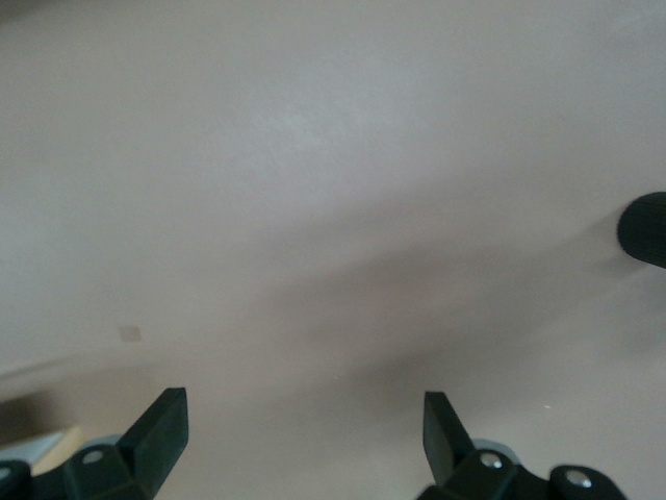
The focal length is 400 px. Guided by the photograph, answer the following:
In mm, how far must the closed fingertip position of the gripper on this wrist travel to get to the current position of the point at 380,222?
402

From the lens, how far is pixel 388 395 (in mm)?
598

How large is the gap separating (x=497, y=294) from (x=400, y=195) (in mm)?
198

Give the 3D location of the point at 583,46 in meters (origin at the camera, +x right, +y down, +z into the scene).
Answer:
(0.311, -0.258, 0.501)

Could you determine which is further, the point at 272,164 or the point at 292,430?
the point at 292,430

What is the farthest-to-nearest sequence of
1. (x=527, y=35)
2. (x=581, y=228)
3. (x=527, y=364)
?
(x=527, y=364) → (x=581, y=228) → (x=527, y=35)

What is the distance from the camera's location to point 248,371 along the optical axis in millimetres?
591

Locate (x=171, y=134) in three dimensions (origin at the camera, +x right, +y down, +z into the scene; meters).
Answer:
(-0.216, -0.153, 0.525)

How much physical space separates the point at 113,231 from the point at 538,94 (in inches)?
23.36

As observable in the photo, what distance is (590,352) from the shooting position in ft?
1.912

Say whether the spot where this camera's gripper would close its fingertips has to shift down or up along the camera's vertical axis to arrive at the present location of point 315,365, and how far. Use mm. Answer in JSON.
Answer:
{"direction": "down", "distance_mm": 106}

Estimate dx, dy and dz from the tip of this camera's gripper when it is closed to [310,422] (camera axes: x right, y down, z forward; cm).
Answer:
(-2.7, 19.8, 44.3)

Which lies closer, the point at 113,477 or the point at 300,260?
the point at 113,477

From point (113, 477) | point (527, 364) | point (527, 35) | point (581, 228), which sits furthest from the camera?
point (527, 364)

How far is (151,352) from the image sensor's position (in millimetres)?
586

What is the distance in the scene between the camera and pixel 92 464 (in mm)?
101

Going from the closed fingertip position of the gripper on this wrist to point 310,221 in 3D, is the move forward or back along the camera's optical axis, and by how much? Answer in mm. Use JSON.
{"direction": "forward", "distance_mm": 383}

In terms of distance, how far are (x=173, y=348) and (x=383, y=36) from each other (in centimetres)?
51.3

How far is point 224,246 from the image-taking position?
1.819 ft

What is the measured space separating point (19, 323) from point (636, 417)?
36.41 inches

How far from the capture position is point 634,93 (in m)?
0.512

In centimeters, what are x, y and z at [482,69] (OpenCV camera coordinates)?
(18.6, -23.1, 50.8)

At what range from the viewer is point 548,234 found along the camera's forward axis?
0.549 m

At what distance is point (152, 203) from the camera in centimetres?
54.3

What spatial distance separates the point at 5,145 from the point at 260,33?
36.9cm

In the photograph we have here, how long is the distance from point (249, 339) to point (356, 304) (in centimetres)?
16.3
